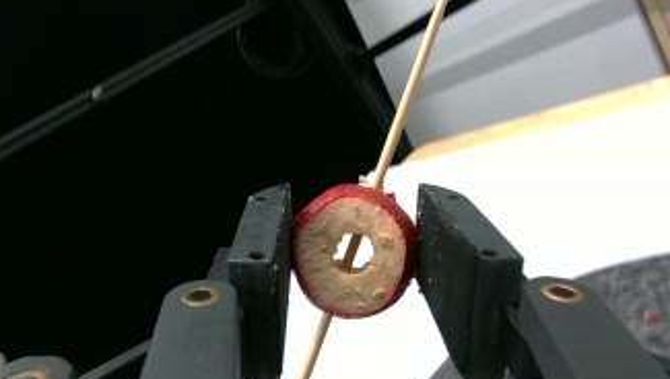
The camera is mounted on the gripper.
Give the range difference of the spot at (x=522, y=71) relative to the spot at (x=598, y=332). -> 1.41 m more distance.
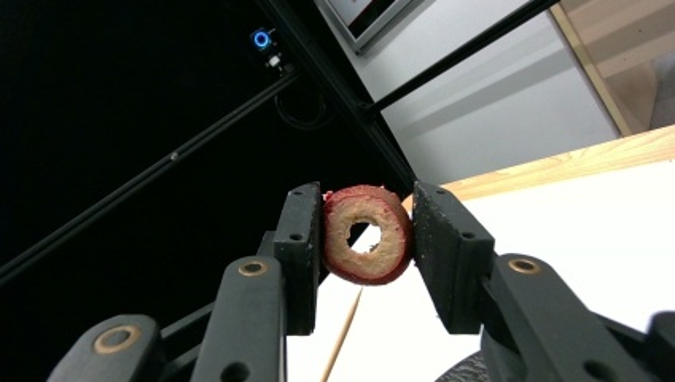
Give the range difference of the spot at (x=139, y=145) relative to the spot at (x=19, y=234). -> 0.19 m more distance.
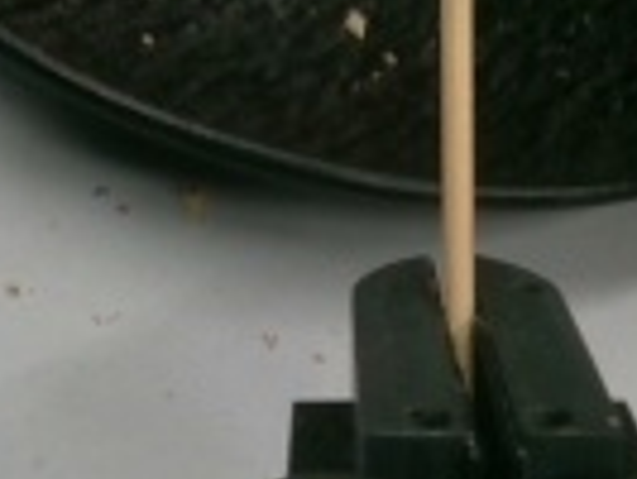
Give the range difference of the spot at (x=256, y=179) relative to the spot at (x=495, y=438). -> 0.09 m more distance.
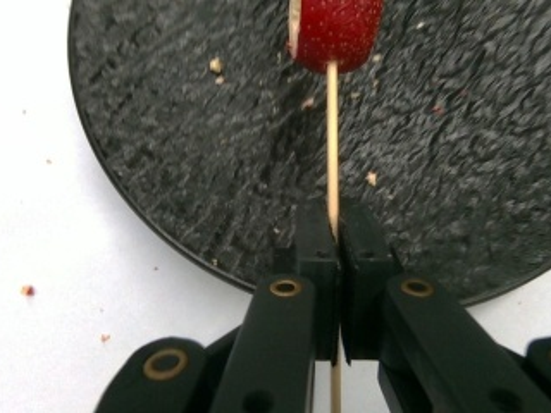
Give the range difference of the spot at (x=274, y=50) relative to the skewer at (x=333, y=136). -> 0.05 m more distance.
